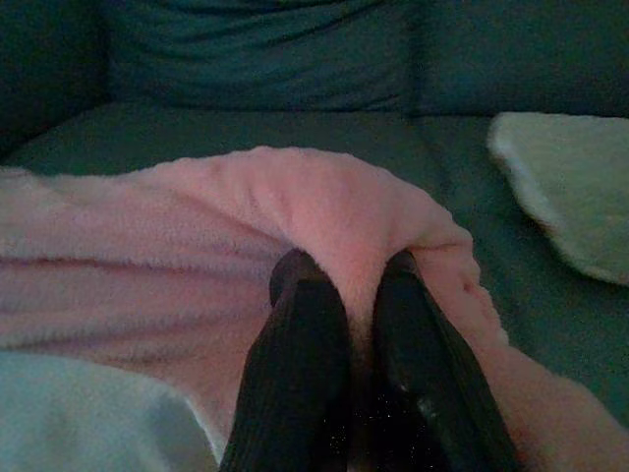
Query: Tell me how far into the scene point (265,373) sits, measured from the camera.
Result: 62 millimetres
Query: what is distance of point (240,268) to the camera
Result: 103 millimetres
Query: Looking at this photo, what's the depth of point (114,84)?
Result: 614 millimetres
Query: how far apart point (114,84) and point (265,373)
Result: 677 millimetres
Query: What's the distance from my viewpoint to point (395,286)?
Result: 72 millimetres
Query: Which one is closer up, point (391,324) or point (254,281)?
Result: point (391,324)
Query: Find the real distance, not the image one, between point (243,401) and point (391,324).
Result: 26 millimetres
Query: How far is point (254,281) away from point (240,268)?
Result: 5 millimetres
